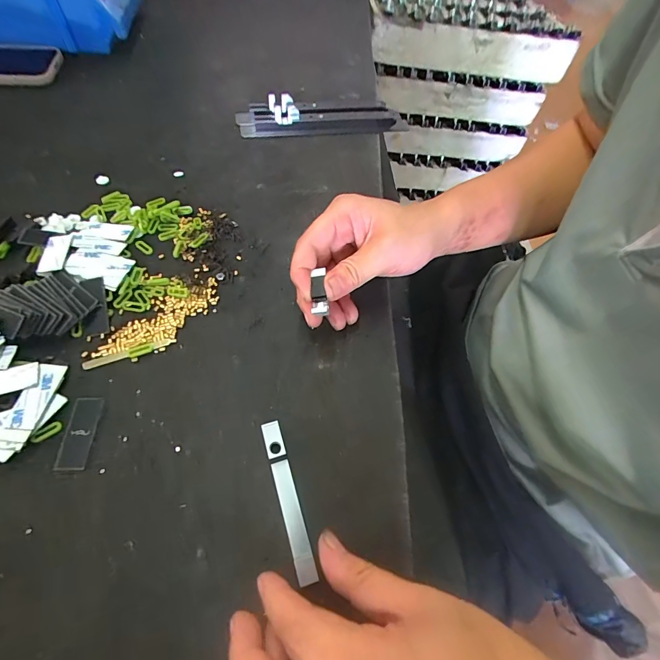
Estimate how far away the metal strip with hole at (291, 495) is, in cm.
24.6
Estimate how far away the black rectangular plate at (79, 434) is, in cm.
26.0
